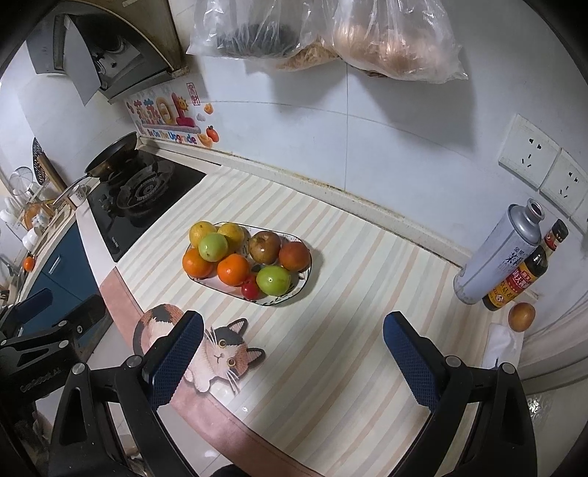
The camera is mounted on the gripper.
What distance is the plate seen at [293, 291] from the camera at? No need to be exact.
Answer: Approximately 0.39 meters.
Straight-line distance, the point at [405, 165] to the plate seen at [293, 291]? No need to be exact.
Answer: Approximately 0.30 meters.
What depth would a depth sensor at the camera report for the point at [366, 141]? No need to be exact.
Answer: Approximately 0.36 meters.
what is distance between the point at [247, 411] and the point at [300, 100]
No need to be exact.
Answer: Approximately 0.56 meters.
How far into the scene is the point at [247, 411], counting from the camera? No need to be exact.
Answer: Approximately 0.30 meters.
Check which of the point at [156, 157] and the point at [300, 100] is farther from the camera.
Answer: The point at [156, 157].
